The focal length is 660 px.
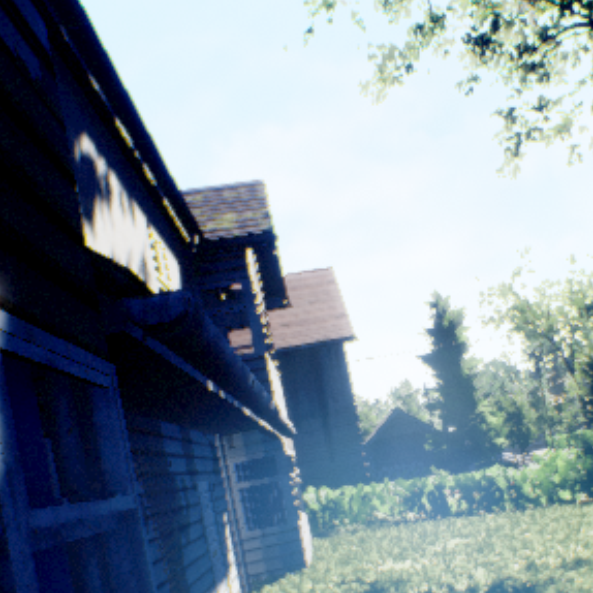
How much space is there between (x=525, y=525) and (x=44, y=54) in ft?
54.1

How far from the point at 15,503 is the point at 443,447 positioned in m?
48.8

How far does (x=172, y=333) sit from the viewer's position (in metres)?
3.14

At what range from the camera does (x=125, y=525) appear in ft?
8.30

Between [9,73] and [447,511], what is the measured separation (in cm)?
2112

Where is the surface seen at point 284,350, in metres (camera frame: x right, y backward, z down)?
(-0.38, -26.43, 2.23)

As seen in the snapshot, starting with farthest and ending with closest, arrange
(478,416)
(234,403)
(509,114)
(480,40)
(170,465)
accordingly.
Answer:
1. (478,416)
2. (509,114)
3. (480,40)
4. (170,465)
5. (234,403)

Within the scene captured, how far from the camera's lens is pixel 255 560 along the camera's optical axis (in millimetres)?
12702

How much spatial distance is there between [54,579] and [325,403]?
79.8 ft

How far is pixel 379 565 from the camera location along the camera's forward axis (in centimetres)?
1198

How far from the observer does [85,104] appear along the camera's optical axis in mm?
8835

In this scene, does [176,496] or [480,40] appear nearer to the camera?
[176,496]

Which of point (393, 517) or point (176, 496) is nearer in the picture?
point (176, 496)

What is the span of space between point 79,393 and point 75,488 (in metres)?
0.36

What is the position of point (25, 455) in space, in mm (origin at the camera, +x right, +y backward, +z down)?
(-864, -2317, 542)

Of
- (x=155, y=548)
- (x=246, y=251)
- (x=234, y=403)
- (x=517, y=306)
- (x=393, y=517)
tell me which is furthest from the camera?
(x=517, y=306)

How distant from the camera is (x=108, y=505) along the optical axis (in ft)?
7.44

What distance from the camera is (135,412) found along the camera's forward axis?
24.4 ft

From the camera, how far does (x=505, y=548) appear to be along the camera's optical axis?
1204 centimetres

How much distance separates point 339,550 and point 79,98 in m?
11.0

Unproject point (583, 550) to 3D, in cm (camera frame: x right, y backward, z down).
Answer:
(531, -1099, 470)

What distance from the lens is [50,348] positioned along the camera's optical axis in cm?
214

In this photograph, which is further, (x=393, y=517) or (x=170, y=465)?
(x=393, y=517)
